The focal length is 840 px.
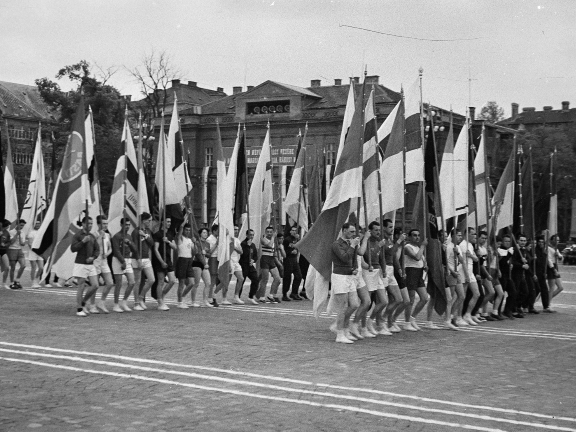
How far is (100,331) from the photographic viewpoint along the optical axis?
13.0m

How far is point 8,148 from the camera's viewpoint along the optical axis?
2355 cm

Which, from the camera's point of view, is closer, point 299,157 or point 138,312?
point 138,312

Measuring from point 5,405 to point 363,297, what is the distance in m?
6.35

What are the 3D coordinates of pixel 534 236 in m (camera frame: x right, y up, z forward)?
(5.58, -0.47, 18.84)

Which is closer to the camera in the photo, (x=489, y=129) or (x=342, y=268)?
(x=342, y=268)

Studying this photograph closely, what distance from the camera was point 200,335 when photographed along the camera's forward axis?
12.8 m

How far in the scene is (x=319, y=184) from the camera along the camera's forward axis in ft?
69.8

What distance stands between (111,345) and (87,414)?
4.17 metres

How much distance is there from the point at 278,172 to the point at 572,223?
21443mm

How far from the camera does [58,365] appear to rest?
9.86 meters

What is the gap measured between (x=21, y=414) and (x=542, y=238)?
567 inches

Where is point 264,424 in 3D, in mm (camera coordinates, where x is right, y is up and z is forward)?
(-202, -1792, 7187)

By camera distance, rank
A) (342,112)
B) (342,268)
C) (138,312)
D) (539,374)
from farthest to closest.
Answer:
(342,112)
(138,312)
(342,268)
(539,374)

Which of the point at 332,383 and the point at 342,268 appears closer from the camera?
the point at 332,383

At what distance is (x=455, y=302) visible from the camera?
50.1ft

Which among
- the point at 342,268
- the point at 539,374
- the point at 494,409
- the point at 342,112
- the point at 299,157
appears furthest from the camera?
the point at 342,112

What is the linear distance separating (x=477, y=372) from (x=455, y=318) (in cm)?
524

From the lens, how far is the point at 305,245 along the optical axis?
13037 millimetres

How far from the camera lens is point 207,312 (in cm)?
1647

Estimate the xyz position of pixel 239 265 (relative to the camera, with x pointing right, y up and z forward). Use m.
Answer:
(-1.10, -1.12, 19.08)

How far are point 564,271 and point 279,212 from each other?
1516cm

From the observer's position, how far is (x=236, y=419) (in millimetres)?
7354
